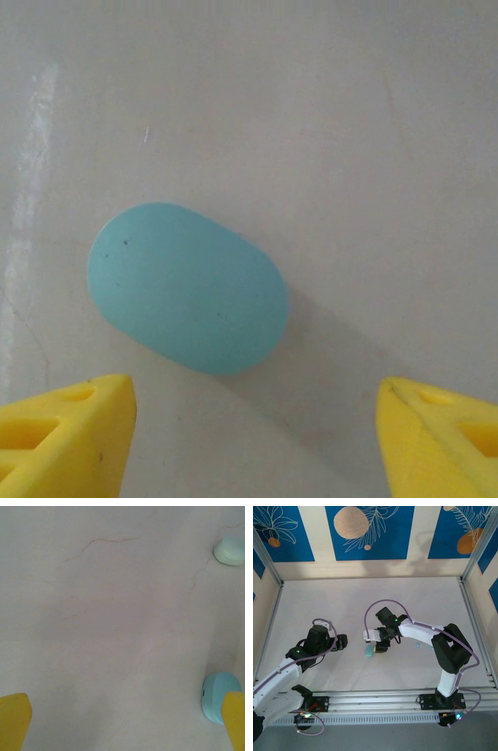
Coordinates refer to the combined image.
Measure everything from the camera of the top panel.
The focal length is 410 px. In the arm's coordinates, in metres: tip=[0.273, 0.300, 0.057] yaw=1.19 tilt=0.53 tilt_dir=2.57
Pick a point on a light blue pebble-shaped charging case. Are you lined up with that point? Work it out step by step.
Light blue pebble-shaped charging case: at (188, 288)
Going straight down, the gripper lands at: (247, 371)
Error right in the picture: about -0.016 m
Error up in the picture: about 0.024 m
Picture right, in the arm's axes = (cos(yaw), sin(yaw)) = (cos(1.19), sin(1.19)) = (0.372, 0.928)
Picture up, in the arm's axes = (-sin(yaw), cos(yaw)) = (-0.928, 0.372)
Move = error right * picture right + error up * picture up = -0.016 * (0.372, 0.928) + 0.024 * (-0.928, 0.372) = (-0.028, -0.006) m
Goal = tip + move = (0.273, 0.300) + (-0.028, -0.006) = (0.245, 0.294) m
Length of the move = sqrt((-0.028)^2 + (-0.006)^2) = 0.029 m
Lined up (within 0.02 m)? 0.029 >= 0.02, so no
